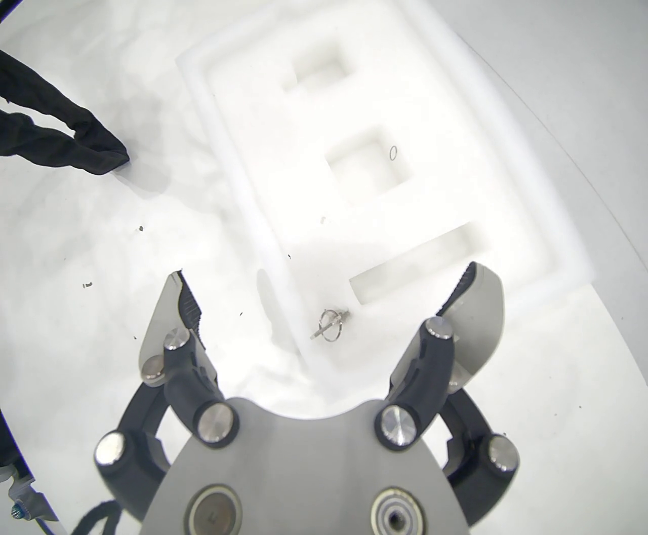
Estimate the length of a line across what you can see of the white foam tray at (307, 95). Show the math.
Real span ≈ 21.0 cm
Opposite edges: (250, 234), (503, 106)
Apparent span = √((503 − 250)² + (234 − 106)²) = 284 px
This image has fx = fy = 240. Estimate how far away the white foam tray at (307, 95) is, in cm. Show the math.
Depth = focal length × real span / apparent span = 240 × 21.0 / 284 = 17.7 cm
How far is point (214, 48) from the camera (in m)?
0.194
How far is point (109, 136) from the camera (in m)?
0.226
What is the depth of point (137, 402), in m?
0.078
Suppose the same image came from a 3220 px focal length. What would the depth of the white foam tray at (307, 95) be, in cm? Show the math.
Depth = focal length × real span / apparent span = 3220 × 21.0 / 284 = 238.1 cm
